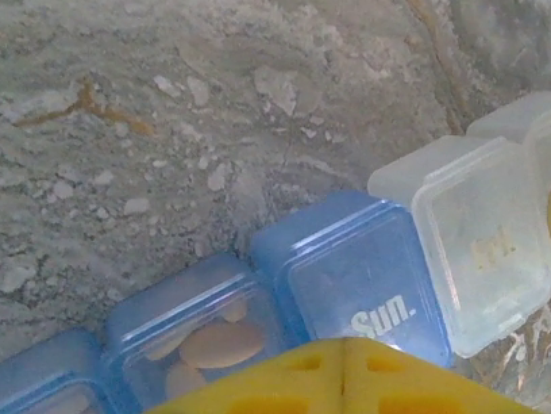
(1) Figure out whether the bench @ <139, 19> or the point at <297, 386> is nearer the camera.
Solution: the point at <297, 386>
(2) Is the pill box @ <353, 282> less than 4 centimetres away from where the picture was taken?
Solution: no
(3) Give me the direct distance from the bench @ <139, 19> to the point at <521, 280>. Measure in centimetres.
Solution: 9.1 centimetres
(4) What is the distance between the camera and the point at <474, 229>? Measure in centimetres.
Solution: 10.1 centimetres
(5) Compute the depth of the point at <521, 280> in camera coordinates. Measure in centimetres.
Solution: 10.8 centimetres
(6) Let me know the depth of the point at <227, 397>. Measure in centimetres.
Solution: 7.3 centimetres
